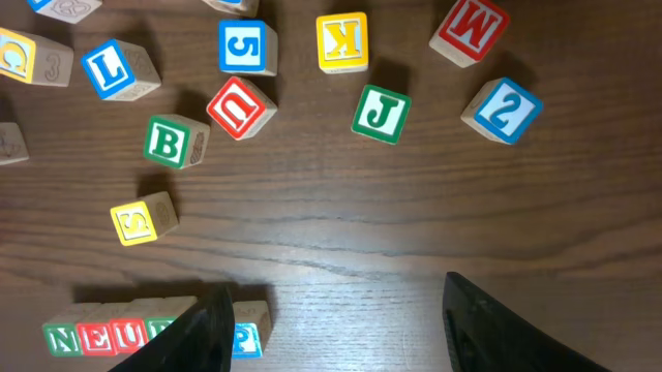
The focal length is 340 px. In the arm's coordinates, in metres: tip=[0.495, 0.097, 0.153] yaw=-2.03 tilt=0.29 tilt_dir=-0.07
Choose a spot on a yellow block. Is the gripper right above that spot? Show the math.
Yellow block: pixel (17, 45)
Spot straight below the gripper: (352, 198)
Offset right in the picture ≈ -0.225 m
Offset up in the picture ≈ 0.104 m
Picture right, in the arm's axes = (cos(yaw), sin(yaw)) = (cos(-2.03), sin(-2.03)) = (-0.443, -0.896)
Picture up, in the arm's axes = (-sin(yaw), cos(yaw)) = (0.896, -0.443)
Move = offset right * picture right + offset up * picture up = -0.225 * (-0.443, -0.896) + 0.104 * (0.896, -0.443) = (0.193, 0.156) m
Goal = tip + move = (0.495, 0.097) + (0.193, 0.156) = (0.688, 0.253) m
Length of the move = sqrt(0.193^2 + 0.156^2) = 0.248 m
Lined up (within 0.02 m)? 0.248 >= 0.02, so no
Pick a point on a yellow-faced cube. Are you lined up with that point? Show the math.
Yellow-faced cube: pixel (341, 27)
Spot straight below the gripper: (352, 198)
Offset right in the picture ≈ -0.008 m
Offset up in the picture ≈ 0.110 m
Picture right, in the arm's axes = (cos(yaw), sin(yaw)) = (cos(-2.03), sin(-2.03)) = (-0.443, -0.896)
Picture up, in the arm's axes = (-sin(yaw), cos(yaw)) = (0.896, -0.443)
Move = offset right * picture right + offset up * picture up = -0.008 * (-0.443, -0.896) + 0.110 * (0.896, -0.443) = (0.102, -0.042) m
Goal = tip + move = (0.495, 0.097) + (0.102, -0.042) = (0.597, 0.055) m
Length of the move = sqrt(0.102^2 + (-0.042)^2) = 0.110 m
Lined up (within 0.02 m)? 0.110 >= 0.02, so no
